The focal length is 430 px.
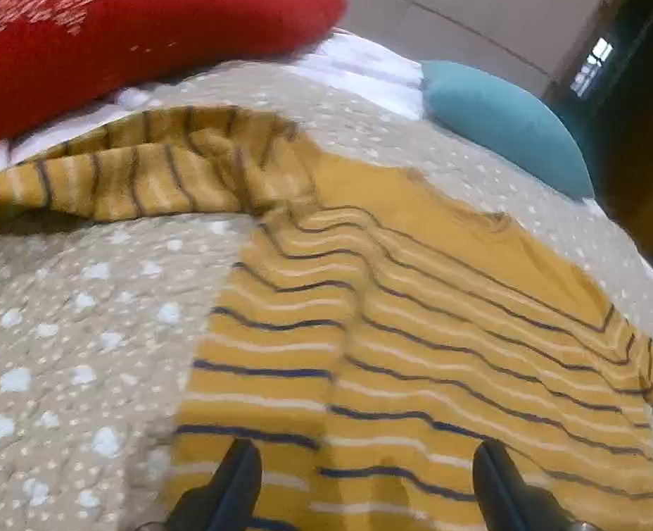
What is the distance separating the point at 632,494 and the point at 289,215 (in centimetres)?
34.9

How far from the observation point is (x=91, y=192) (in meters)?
0.258

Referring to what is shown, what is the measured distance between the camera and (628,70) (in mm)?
2529

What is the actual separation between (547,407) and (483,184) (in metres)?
0.390

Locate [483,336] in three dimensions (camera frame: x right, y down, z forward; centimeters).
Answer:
(12.3, 5.4, 32.0)

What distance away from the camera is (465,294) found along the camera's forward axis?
0.357 metres

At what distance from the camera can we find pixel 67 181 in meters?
0.237

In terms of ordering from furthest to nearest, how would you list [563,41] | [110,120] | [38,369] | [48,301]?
[563,41] > [110,120] > [48,301] > [38,369]

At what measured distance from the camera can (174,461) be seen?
0.159 m

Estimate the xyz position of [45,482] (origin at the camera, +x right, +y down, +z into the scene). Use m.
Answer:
(-0.119, 0.082, 0.134)

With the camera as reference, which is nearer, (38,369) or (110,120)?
(38,369)

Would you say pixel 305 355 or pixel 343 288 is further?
pixel 343 288

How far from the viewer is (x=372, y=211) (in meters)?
0.409

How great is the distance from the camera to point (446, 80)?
0.835 metres

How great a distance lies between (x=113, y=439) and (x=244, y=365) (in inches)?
2.99

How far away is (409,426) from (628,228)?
3.118m

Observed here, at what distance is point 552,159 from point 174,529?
935 mm

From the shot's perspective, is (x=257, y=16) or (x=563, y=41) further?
(x=563, y=41)

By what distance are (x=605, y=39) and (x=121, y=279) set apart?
141.09 inches

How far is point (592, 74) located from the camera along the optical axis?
104.22 inches

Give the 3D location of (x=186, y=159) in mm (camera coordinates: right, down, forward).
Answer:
(-117, -90, 343)

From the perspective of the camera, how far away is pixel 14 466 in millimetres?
132

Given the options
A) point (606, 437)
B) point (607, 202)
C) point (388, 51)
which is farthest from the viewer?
point (607, 202)
